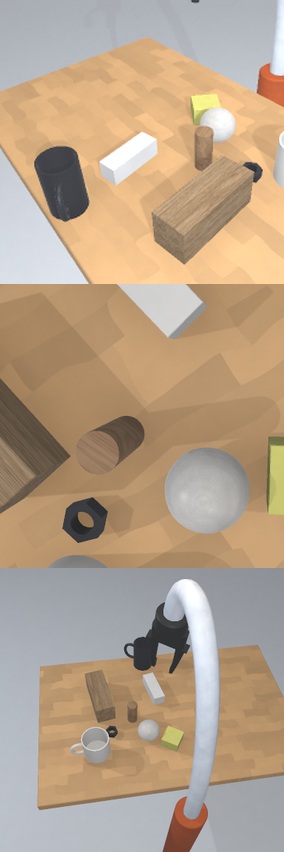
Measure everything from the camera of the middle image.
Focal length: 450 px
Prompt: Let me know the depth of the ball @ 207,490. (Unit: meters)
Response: 0.32 m

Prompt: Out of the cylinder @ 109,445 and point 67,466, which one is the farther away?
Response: point 67,466

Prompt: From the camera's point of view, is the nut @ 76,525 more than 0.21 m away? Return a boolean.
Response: true

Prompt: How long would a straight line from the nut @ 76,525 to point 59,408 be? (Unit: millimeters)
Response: 104 mm

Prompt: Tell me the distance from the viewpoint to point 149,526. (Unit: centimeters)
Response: 40 cm

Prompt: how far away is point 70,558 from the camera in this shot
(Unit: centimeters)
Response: 42 cm

